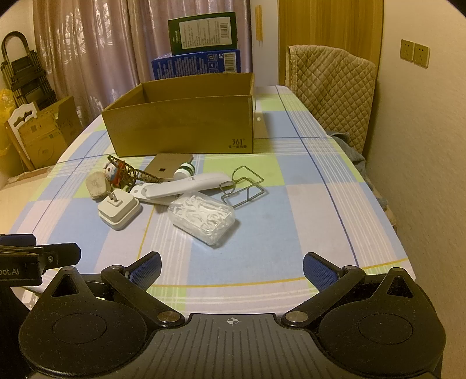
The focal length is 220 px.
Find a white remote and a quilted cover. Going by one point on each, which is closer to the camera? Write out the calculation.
White remote: pixel (207, 180), depth ≈ 35.3 cm
Quilted cover: pixel (334, 82), depth ≈ 73.5 cm
Comparison: 35.3 < 73.5
Answer: white remote
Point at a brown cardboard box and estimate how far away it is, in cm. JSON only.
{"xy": [194, 113], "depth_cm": 39.1}
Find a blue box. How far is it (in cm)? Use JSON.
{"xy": [222, 61], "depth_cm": 56.6}
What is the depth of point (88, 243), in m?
0.298
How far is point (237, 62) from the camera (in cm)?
56.9
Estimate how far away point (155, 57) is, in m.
1.315
